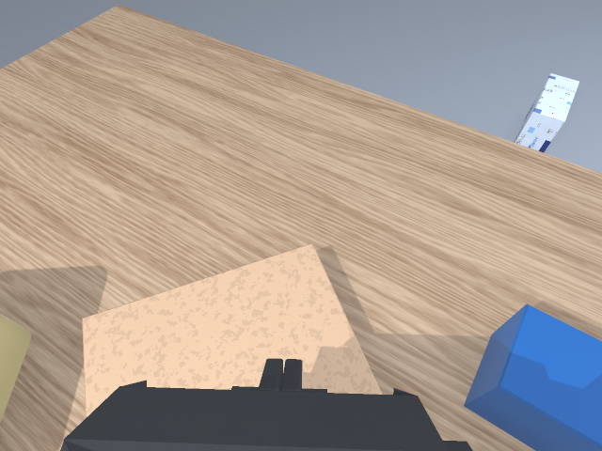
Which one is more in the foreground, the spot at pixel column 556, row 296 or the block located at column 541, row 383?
The block located at column 541, row 383, it seems.
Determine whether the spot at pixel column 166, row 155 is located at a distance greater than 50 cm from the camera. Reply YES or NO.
NO.
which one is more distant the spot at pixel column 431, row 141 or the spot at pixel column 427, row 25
The spot at pixel column 427, row 25, it's more distant.
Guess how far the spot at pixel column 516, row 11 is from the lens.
Roughly 223.2 cm.
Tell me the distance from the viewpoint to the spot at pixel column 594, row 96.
Somewhere near 176.7 cm.
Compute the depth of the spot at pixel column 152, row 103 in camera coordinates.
Roughly 36.7 cm.
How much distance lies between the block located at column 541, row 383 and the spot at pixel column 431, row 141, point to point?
Roughly 21.5 cm.
